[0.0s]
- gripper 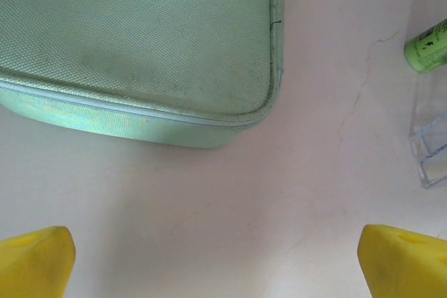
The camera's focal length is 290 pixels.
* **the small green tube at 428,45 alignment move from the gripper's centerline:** Right: 27cm; up: 2cm.
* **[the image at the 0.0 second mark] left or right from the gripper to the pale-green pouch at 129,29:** Left.
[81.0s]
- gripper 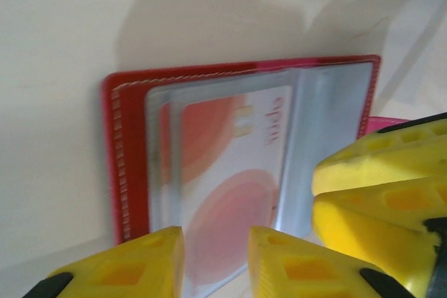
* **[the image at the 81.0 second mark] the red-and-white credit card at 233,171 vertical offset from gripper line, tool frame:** Up: 1cm.
